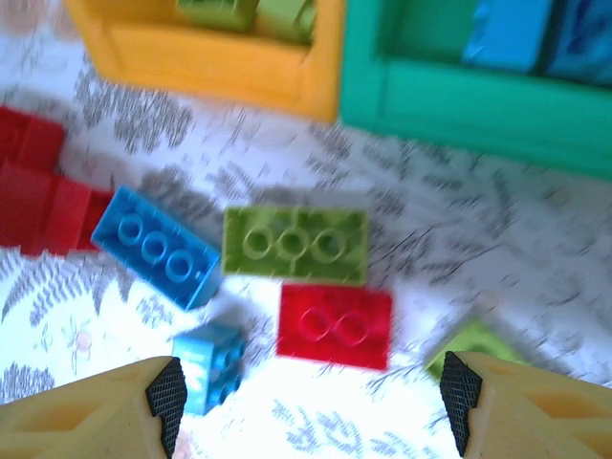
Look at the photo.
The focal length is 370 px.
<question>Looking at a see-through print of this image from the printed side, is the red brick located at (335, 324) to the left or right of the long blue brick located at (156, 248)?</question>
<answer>right</answer>
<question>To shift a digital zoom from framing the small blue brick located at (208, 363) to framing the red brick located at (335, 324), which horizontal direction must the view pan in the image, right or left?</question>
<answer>right</answer>
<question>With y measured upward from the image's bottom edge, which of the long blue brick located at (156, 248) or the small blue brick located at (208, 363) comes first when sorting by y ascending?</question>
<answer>the small blue brick</answer>
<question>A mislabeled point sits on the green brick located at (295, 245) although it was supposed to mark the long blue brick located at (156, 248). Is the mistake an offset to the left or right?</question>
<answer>right</answer>
